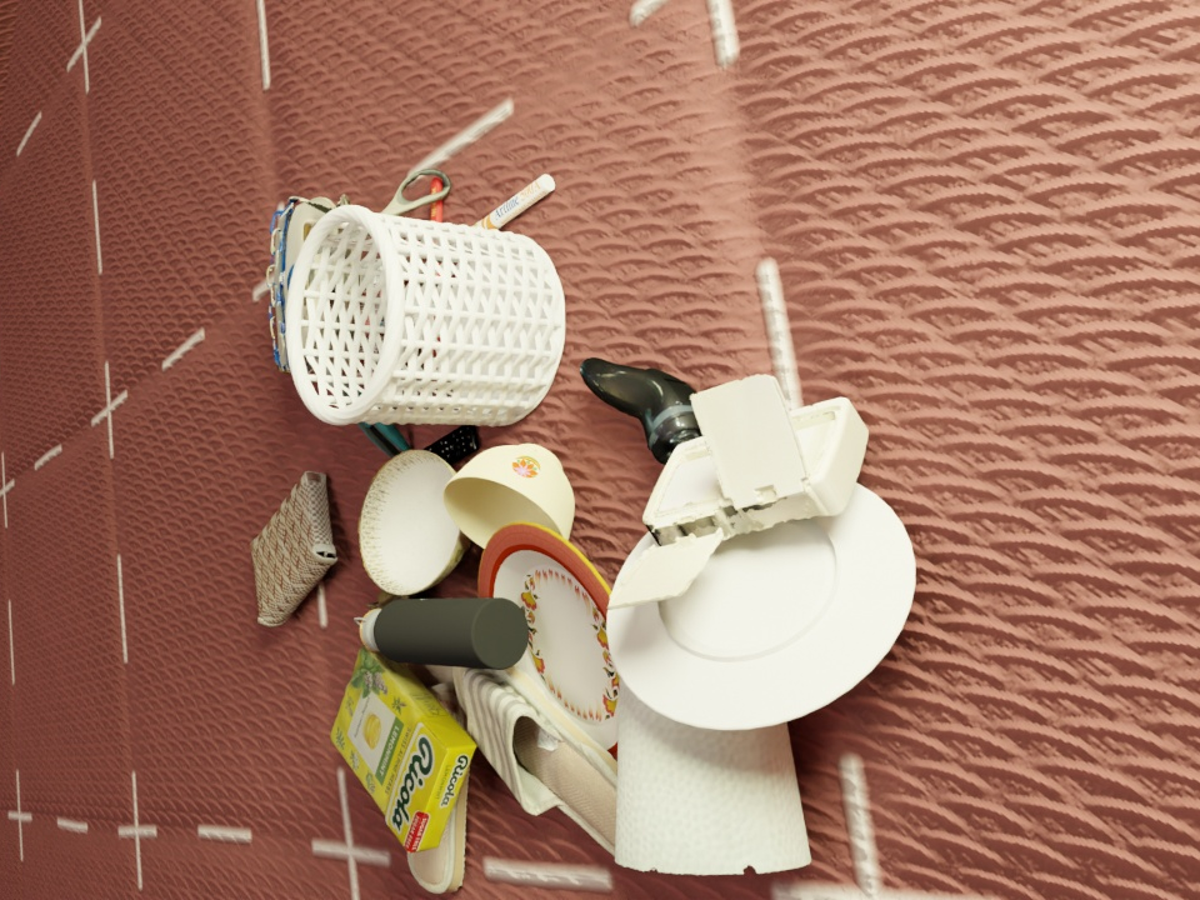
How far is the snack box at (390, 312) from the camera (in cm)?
120.1
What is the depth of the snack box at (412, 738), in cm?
111.6
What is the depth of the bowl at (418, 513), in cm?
113.1
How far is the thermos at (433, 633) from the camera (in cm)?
106.8
